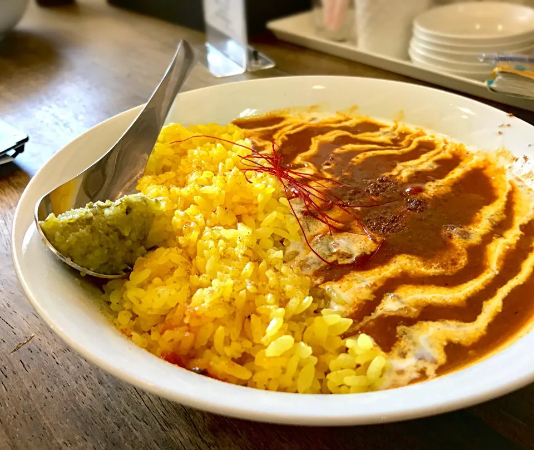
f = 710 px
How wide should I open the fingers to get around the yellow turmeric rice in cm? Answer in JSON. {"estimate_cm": 8.4}
